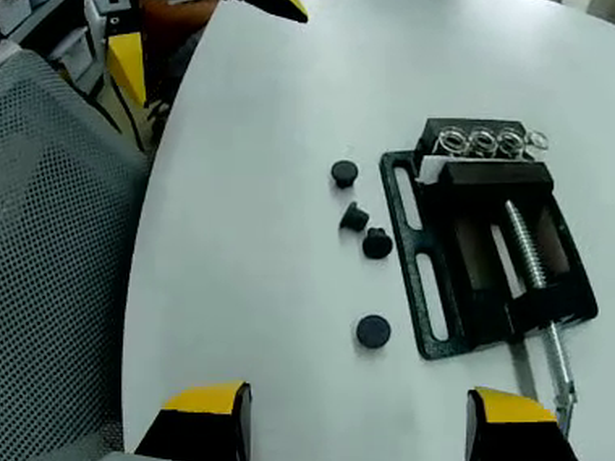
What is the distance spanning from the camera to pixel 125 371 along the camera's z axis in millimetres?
174

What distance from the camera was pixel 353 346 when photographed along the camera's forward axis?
17.5 cm

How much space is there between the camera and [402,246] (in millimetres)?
199

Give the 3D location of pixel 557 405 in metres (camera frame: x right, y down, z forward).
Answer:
(0.134, 0.099, 0.133)

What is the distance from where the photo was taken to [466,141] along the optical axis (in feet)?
0.62

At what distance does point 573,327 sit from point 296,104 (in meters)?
0.27

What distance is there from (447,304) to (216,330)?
13.2cm

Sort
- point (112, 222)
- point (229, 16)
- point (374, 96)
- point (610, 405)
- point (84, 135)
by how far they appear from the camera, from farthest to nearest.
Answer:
1. point (229, 16)
2. point (374, 96)
3. point (112, 222)
4. point (84, 135)
5. point (610, 405)

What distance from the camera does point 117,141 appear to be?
24.8 cm

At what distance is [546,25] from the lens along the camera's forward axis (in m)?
0.39

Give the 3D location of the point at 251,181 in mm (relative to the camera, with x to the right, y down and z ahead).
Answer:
(-39, -34, 237)

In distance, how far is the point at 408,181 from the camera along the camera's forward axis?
228 millimetres

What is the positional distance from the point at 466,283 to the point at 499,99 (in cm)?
21.1

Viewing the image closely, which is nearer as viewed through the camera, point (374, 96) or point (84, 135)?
point (84, 135)

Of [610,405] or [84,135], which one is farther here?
[84,135]

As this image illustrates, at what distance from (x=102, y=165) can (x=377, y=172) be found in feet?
0.70

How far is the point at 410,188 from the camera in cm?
22.4

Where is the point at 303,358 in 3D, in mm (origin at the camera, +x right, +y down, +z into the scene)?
(-3, 68, 174)

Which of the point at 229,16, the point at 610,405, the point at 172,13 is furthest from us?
the point at 172,13

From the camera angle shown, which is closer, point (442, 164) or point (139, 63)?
point (139, 63)

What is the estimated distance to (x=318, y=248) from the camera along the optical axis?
0.21 meters

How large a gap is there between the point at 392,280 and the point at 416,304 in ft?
0.07

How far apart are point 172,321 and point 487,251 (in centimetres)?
19.1
